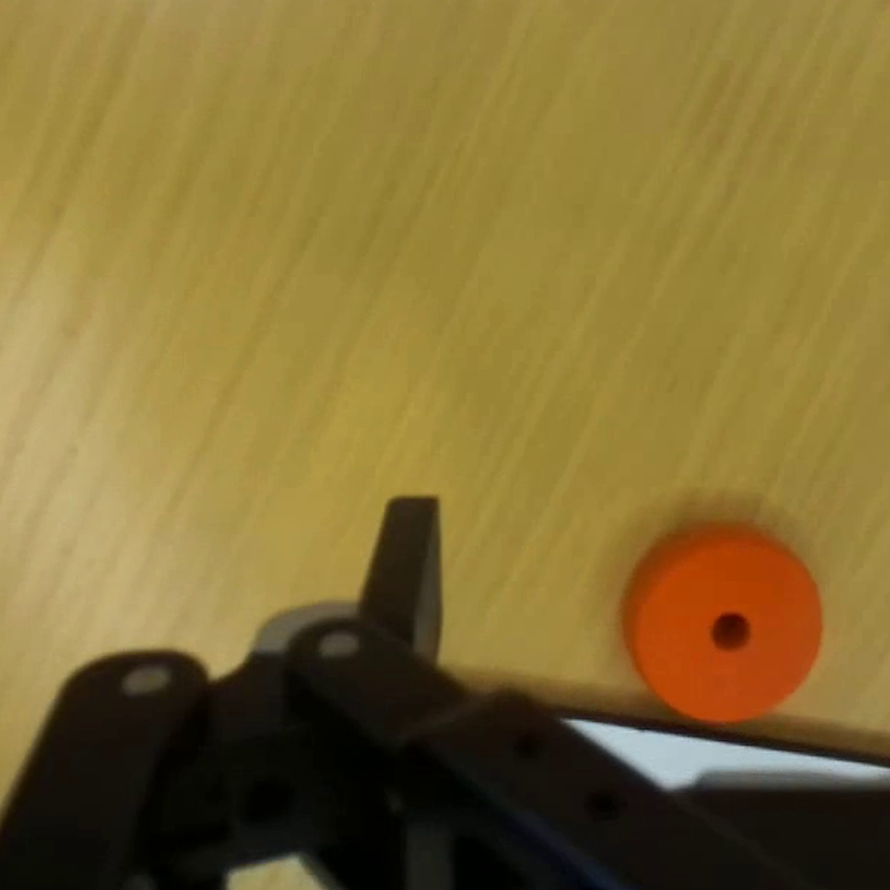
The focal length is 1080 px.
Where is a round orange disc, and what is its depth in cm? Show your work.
Location: (693, 659)
Endpoints: (621, 621), (823, 621)
Size in the image = 823 − 621 = 202 px
Actual size ≈ 3.7 cm
Depth = focal length × actual size / size in the image = 1080 × 3.7 / 202 = 19.8 cm
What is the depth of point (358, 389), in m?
0.195
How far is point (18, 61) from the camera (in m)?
0.178
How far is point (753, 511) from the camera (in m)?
0.206
